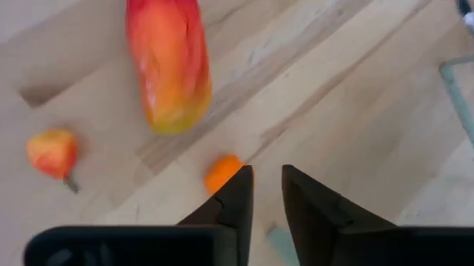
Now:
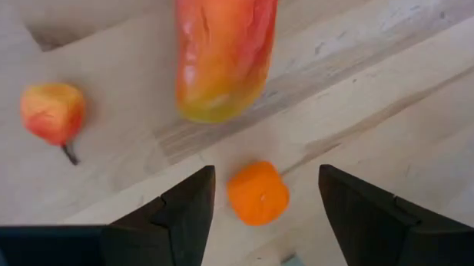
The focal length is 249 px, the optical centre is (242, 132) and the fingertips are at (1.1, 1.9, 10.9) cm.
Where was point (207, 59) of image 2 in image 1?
[162, 85]
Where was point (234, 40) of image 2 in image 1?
[179, 67]
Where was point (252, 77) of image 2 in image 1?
[199, 90]
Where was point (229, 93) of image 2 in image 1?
[183, 107]
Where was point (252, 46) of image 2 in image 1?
[193, 68]
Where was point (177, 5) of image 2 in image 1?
[132, 52]
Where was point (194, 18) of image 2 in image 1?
[146, 58]
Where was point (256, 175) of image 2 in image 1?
[224, 167]
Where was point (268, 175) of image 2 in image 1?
[234, 165]
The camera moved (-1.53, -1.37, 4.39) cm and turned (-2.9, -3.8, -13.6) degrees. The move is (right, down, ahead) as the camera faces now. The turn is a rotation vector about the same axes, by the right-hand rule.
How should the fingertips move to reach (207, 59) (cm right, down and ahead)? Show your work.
Match in image 1: (162, 85)
Lens distortion: small
Without the rotation = (162, 85) rotated by (2.9, 3.8, 13.6) degrees = (193, 57)
Shift in x = 193 - 207 = -14 px
Pixels from centre = 193 - 242 = -49 px
Depth = (focal length * move right - pixels from centre * move ahead) / shift = (249 * (-1.53) - (-49) * 4.39) / (-14) = (-380.97 - (-215.11)) / (-14) = -165.86 / (-14) = 11.8 cm
Right of the camera = (x - centre x) * depth / focal length = (207 - 242) * 11.8 / 249 = -1.7 cm
Down from the camera = (y - centre y) * depth / focal length = (59 - 132) * 11.8 / 249 = -3.5 cm
From the fingertips = (right, down, depth) - fingertips = (-1.7, -3.5, 11.8) - (1.1, 1.9, 10.9) = (-2.8, -5.4, 0.9) cm
Would closing now pinch that exact spot? no
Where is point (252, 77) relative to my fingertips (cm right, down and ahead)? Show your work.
Match in image 1: (199, 90)
Lens distortion: small
Without the rotation = (199, 90) rotated by (2.9, 3.8, 13.6) degrees = (228, 70)
Shift in x = 228 - 252 = -24 px
Pixels from centre = 228 - 242 = -14 px
Depth = (focal length * move right - pixels from centre * move ahead) / shift = (249 * (-1.53) - (-14) * 4.39) / (-24) = (-380.97 - (-61.46)) / (-24) = -319.51 / (-24) = 13.3 cm
Right of the camera = (x - centre x) * depth / focal length = (252 - 242) * 13.3 / 249 = 0.5 cm
Down from the camera = (y - centre y) * depth / focal length = (77 - 132) * 13.3 / 249 = -2.9 cm
From the fingertips = (right, down, depth) - fingertips = (0.5, -2.9, 13.3) - (1.1, 1.9, 10.9) = (-0.6, -4.8, 2.4) cm
Would closing now pinch that exact spot? no
